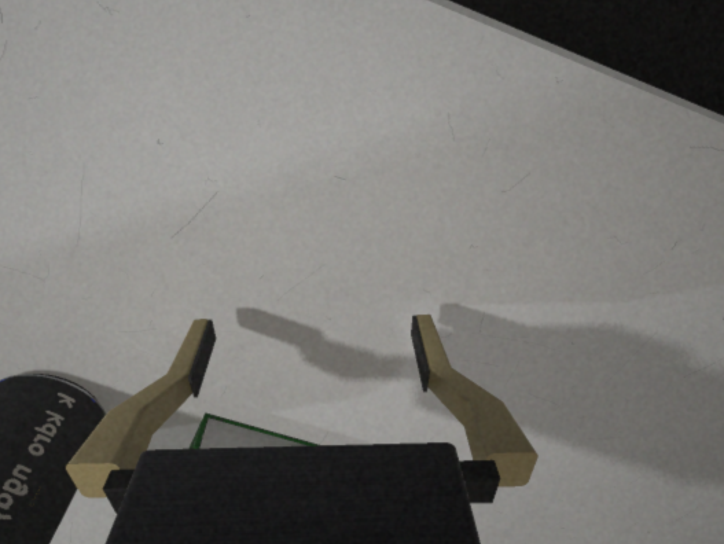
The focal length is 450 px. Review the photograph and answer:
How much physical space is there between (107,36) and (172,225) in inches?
2.42

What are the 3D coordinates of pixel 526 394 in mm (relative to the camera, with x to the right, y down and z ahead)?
(78, 59, 217)

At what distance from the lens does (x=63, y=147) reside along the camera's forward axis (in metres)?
0.141

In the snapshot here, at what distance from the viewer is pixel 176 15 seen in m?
0.123

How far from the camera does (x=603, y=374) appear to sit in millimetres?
212

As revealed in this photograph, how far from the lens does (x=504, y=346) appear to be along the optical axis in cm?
19.9

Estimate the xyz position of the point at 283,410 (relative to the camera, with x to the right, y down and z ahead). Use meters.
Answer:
(-0.038, 0.067, 0.215)

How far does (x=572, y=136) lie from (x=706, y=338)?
122mm

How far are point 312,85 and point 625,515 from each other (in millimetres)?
308

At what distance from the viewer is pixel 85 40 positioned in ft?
0.410

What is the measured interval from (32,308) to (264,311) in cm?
9.4

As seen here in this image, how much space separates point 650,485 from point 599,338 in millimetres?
130

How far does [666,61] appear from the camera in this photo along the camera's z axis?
3.333 ft

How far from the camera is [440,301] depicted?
0.184 metres

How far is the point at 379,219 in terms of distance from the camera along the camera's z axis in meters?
0.162

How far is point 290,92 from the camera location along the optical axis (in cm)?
13.6

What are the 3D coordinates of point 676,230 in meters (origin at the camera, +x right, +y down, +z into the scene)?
(0.117, -0.016, 0.171)
